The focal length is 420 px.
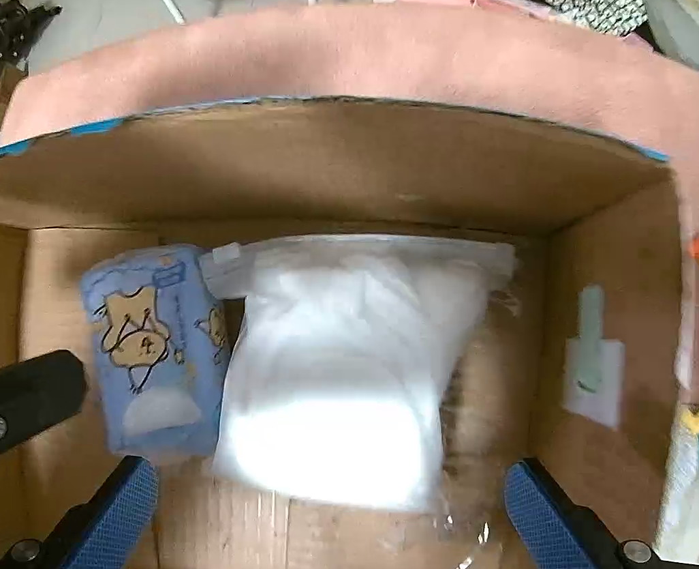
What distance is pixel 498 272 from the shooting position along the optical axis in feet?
0.50

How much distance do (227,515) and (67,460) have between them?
0.373 ft

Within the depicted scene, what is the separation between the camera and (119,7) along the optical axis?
1.01 meters

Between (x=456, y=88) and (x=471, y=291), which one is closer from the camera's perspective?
(x=471, y=291)

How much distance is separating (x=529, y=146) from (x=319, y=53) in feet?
0.52

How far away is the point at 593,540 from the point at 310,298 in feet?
0.36

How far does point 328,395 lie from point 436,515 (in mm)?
102

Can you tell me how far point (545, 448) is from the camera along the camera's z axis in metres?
0.16

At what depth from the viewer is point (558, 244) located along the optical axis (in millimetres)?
167

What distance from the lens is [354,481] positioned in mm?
134

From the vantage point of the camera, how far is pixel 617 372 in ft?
0.36

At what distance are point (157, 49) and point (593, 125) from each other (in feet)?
0.87

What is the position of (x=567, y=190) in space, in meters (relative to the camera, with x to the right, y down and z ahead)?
(0.070, -0.032, 0.120)

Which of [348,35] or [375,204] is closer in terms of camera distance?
[375,204]

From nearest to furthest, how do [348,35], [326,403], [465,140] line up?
[465,140]
[326,403]
[348,35]

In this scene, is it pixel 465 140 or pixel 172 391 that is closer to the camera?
pixel 465 140

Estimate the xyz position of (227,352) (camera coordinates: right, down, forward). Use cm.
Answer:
(-5.3, 2.9, 17.4)

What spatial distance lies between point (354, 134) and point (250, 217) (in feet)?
0.33

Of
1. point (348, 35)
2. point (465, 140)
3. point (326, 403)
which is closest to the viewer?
point (465, 140)

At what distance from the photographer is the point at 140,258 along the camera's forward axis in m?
0.17

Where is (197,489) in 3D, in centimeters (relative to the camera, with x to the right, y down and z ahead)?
(-7.9, 10.5, 18.7)

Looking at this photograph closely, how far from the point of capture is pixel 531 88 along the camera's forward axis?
19.7 cm

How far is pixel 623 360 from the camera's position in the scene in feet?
0.35
